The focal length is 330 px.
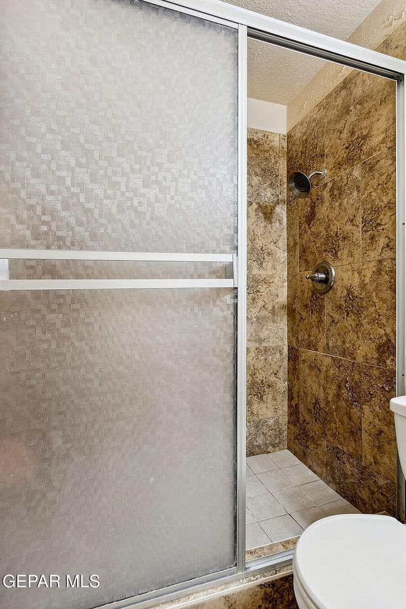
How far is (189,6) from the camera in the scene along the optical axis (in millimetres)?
992

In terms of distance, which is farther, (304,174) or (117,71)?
(304,174)

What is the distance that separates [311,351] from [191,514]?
123cm

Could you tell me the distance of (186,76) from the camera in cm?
101

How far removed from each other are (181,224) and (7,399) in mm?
690

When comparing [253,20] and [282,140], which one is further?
[282,140]

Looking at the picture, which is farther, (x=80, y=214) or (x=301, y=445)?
(x=301, y=445)

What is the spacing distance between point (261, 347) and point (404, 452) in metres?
1.06

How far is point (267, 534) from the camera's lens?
138 centimetres

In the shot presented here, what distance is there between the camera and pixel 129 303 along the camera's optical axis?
37.8 inches

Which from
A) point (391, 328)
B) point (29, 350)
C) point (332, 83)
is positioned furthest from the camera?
point (332, 83)

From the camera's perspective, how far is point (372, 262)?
1498mm

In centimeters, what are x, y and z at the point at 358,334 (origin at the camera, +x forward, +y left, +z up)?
(159, -76, -15)

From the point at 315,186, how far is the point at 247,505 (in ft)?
5.82

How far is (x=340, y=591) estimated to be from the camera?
0.77 metres

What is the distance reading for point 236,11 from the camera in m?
1.05

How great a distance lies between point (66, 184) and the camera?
2.95ft

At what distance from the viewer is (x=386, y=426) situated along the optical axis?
144 cm

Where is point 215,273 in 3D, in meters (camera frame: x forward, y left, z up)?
(1.05, -0.04, 0.10)

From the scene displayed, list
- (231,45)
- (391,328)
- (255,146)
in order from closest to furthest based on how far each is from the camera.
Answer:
1. (231,45)
2. (391,328)
3. (255,146)

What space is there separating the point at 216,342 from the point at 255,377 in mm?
1154

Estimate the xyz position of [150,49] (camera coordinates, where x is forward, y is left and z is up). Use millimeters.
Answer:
(966, 157, 759)

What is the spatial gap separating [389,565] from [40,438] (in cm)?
98
